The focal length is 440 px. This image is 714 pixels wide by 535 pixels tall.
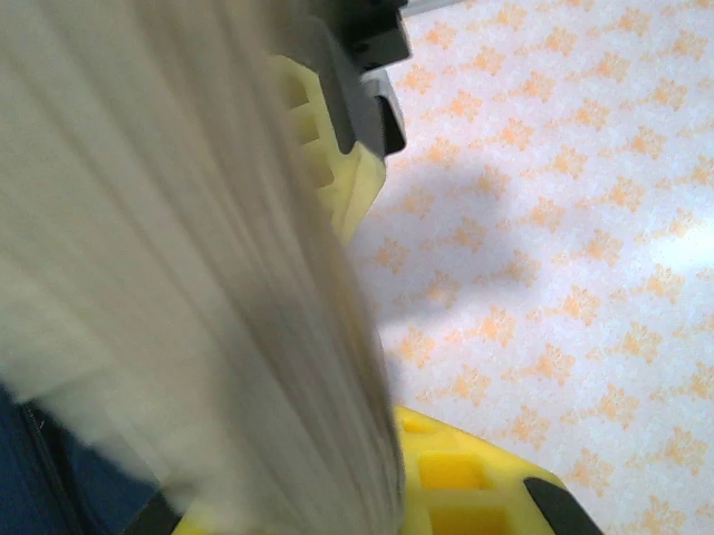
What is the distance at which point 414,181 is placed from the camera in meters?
0.691

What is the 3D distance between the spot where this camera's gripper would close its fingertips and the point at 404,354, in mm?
549

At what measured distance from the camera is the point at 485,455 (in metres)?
0.069

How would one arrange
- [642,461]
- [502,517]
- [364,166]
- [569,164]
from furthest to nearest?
[569,164] → [642,461] → [364,166] → [502,517]

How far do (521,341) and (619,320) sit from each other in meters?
0.141

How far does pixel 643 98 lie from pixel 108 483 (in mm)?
832

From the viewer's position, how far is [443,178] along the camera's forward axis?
68.7 centimetres

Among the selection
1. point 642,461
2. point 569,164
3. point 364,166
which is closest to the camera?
point 364,166

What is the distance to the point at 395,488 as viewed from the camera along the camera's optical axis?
0.196 feet

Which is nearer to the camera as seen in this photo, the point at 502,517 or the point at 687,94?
the point at 502,517

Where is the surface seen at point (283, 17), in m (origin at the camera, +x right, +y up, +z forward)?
(-0.022, 0.070, 0.122)

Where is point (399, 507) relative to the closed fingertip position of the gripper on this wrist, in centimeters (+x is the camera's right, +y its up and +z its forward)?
(0.5, 0.3, -3.7)

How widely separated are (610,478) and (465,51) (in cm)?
68.0

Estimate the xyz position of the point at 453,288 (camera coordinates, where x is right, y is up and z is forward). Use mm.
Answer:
(136, -36, 646)

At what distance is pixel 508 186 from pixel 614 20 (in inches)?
13.75

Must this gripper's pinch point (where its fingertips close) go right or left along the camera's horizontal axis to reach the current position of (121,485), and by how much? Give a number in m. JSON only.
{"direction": "left", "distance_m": 0.147}

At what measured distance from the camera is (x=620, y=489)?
1.842 ft

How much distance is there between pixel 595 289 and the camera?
625 millimetres

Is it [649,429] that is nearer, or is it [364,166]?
[364,166]

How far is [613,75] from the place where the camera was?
698 mm

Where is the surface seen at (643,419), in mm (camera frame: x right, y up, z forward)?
(377, -209, 578)

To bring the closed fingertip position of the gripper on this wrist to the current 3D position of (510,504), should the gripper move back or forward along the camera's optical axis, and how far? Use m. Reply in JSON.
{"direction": "back", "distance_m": 0.036}

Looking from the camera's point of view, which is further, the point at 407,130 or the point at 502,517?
the point at 407,130

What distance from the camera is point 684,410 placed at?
1.887 feet

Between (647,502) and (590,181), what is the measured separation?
0.447 metres

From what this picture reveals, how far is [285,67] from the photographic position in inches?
5.04

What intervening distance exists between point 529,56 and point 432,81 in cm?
16.6
